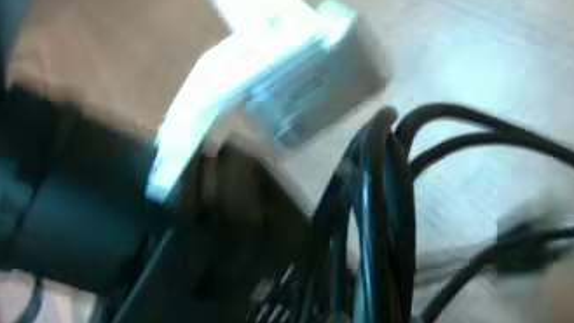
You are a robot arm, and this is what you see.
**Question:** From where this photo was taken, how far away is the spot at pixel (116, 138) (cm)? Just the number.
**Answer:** 18.9

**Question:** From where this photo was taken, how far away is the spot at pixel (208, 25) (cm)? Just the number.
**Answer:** 53.6

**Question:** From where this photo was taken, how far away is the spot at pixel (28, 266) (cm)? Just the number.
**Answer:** 17.8

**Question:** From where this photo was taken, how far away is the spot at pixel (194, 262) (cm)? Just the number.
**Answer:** 17.1

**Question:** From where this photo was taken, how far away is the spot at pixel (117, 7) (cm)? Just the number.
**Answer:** 67.5

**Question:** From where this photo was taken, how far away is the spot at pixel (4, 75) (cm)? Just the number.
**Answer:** 16.6

